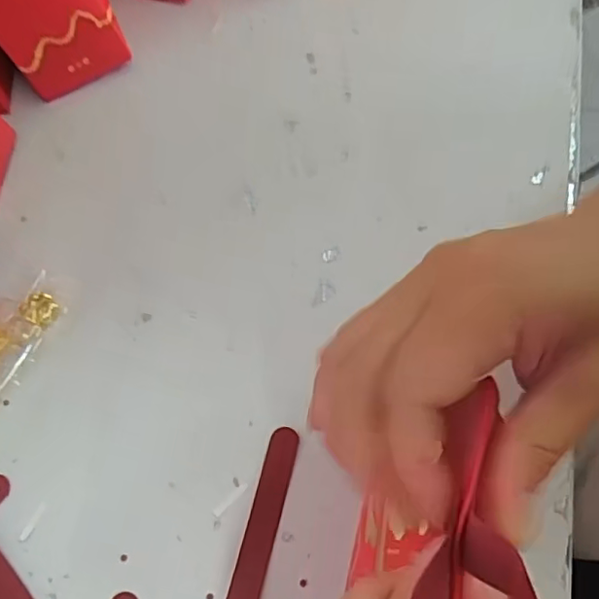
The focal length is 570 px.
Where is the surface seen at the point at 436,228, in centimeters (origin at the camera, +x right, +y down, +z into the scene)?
(7.3, -3.7, 31.4)

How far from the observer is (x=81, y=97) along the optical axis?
14.33 inches

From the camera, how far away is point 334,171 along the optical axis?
0.334 meters

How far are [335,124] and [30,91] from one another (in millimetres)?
190

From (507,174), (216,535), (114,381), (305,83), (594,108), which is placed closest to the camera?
(216,535)

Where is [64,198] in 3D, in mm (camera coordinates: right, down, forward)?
(-135, -57, 333)

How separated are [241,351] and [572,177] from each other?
0.666 ft

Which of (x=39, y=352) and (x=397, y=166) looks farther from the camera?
(x=397, y=166)

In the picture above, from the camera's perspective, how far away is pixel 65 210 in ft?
1.082

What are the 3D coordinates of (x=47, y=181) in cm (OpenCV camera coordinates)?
(-14.7, -6.8, 33.9)

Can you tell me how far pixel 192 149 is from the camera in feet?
1.151

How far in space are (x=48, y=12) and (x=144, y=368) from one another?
0.668 ft

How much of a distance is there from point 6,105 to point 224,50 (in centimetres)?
13.9

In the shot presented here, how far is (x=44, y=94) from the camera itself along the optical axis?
362mm

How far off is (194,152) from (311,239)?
0.309 feet

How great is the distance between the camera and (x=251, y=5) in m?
0.391

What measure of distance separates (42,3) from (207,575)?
30.8 centimetres

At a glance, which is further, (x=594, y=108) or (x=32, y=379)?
(x=594, y=108)

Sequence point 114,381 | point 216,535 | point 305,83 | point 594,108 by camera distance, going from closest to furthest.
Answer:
point 216,535 < point 114,381 < point 305,83 < point 594,108

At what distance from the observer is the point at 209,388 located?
0.282m

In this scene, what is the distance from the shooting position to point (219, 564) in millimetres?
242

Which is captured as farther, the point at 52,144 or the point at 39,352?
the point at 52,144

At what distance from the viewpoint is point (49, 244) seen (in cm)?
31.7
